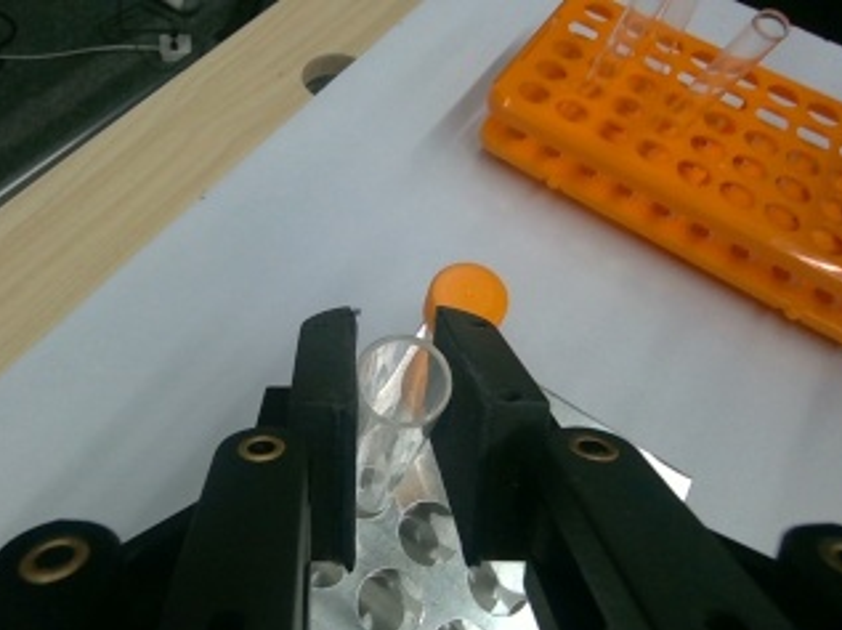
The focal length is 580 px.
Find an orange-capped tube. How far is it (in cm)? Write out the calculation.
Position in the image: (466, 291)
Endpoints: (427, 299), (509, 292)
Size in the image = √((509 - 427)² + (299 - 292)²) = 82 px
Actual size ≈ 2.2 cm
Distance = focal length · actual size / size in the image = 580 · 2.2 / 82 = 15.6 cm
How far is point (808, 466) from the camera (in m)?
0.267
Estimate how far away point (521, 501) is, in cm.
7.8
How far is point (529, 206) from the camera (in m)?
0.329
